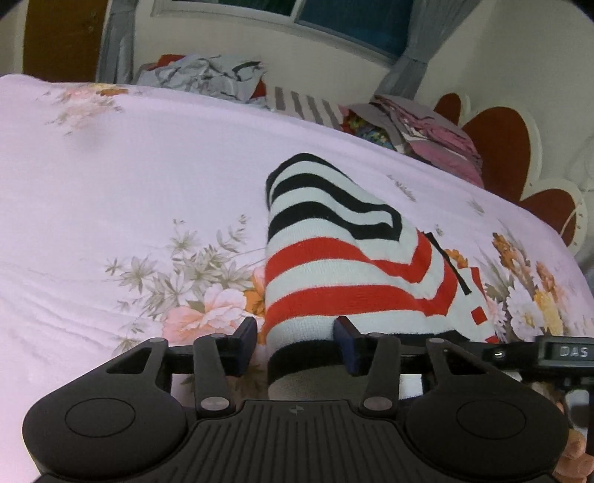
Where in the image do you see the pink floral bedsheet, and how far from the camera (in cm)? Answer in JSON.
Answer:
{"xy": [111, 167], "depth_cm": 23.9}

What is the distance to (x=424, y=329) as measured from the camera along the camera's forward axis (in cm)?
16.8

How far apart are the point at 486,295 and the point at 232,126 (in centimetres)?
43.8

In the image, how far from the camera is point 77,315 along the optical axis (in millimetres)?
141

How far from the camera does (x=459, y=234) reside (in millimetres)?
392

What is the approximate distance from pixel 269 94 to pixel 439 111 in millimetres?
1188

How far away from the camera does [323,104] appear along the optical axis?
154.1 cm

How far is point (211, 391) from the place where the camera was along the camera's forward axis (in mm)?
67

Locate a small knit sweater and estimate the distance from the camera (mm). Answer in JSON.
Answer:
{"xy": [334, 260], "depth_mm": 181}

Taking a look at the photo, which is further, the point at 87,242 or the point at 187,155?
the point at 187,155

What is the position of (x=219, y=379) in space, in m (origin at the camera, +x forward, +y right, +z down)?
(0.072, -0.023, 0.035)

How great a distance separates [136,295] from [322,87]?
1.832 metres

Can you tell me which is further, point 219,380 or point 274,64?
point 274,64

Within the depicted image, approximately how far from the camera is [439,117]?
105.5cm

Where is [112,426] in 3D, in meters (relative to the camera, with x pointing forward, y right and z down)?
(0.044, -0.042, 0.038)

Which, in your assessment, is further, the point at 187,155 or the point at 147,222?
the point at 187,155

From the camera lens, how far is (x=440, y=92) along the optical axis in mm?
1565

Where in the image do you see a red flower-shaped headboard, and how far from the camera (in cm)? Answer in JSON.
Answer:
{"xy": [498, 148], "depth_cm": 111.5}

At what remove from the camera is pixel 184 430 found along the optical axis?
49 mm

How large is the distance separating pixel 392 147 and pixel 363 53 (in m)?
0.999
